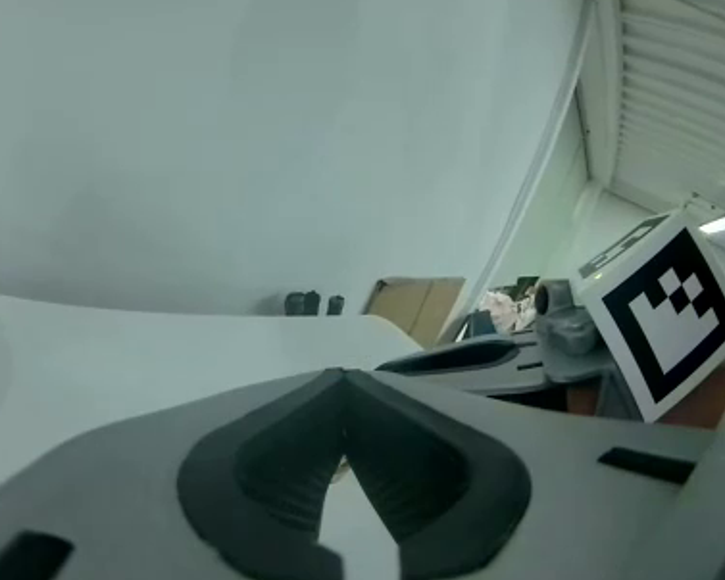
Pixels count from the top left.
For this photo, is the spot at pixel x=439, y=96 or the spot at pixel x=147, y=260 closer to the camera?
spot at pixel x=147, y=260
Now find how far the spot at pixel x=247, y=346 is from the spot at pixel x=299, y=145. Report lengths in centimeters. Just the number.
33.5
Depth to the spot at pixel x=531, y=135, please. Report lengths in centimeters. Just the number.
107.6
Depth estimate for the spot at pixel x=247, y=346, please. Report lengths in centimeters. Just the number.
33.4
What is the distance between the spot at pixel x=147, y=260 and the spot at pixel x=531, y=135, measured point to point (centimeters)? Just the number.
144.1
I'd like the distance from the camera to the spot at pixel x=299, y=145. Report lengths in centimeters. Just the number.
44.3
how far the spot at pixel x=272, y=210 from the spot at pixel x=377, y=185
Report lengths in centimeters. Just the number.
25.9
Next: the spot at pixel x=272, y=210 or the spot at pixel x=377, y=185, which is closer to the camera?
spot at pixel x=272, y=210
